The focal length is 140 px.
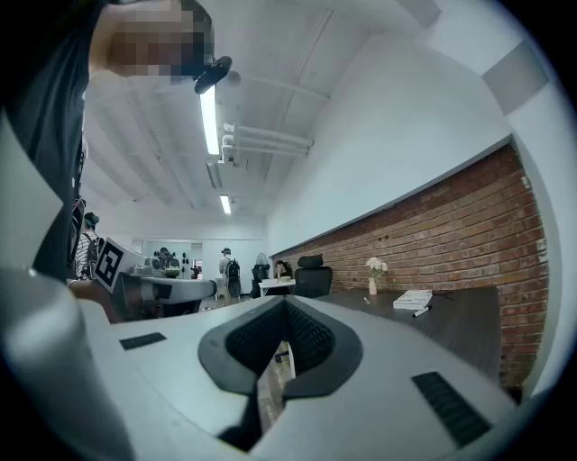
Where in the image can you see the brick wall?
(468, 235)

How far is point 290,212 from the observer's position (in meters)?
2.856

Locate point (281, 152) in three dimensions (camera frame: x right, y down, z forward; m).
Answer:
(-0.076, -1.235, 2.011)

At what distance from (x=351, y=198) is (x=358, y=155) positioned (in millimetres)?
424

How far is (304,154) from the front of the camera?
2.108 meters

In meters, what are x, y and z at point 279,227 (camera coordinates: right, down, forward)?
(-0.176, -0.044, 3.627)

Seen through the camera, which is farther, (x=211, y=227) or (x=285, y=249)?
(x=211, y=227)

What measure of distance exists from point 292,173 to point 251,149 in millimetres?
1101

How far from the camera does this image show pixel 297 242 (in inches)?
96.69

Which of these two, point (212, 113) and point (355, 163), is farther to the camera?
point (212, 113)

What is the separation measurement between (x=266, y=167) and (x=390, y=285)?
3048 mm

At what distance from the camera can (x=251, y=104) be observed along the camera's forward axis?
162.9 centimetres

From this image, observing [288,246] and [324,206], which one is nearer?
[324,206]

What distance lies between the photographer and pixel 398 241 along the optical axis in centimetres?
88.4

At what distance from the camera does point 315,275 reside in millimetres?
1537

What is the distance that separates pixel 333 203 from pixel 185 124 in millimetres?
2958

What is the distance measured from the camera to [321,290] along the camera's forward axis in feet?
4.641

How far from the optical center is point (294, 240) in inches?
104.17
